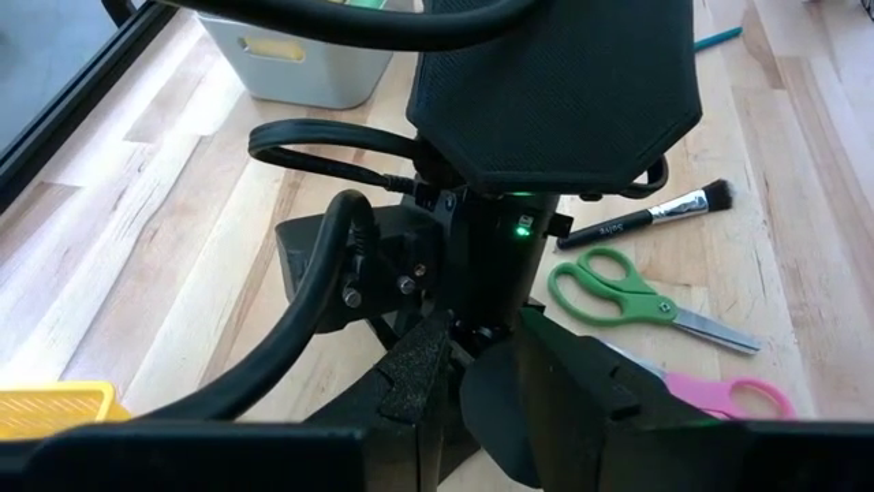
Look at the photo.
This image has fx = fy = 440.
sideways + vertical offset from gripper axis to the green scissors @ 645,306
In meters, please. 0.115 m right, 0.070 m down
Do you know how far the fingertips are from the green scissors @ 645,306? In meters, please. 0.199 m
